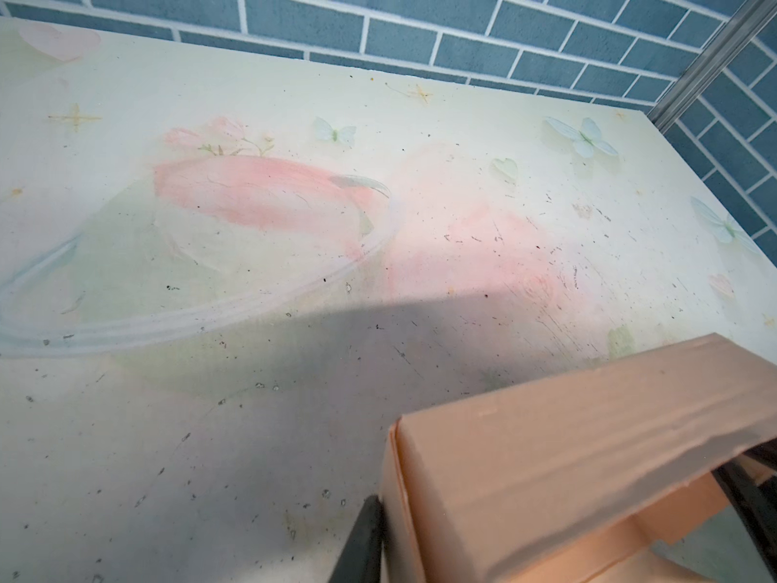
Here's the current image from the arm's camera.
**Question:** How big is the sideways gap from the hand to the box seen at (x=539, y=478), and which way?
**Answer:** 28 millimetres to the right.

